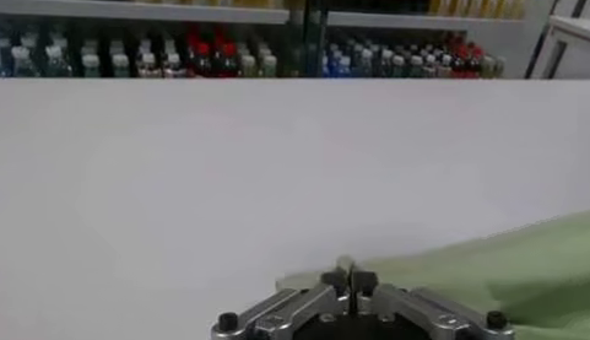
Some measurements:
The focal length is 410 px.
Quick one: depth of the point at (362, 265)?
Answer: Around 293 mm
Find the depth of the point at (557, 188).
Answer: Around 414 mm
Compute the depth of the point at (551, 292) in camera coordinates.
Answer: Around 272 mm
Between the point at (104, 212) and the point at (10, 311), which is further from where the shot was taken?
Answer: The point at (104, 212)
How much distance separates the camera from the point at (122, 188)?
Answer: Around 340 mm
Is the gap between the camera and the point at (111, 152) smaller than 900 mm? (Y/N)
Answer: Y
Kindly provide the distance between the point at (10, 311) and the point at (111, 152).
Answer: Around 171 mm
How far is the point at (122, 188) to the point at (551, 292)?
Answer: Around 338 mm
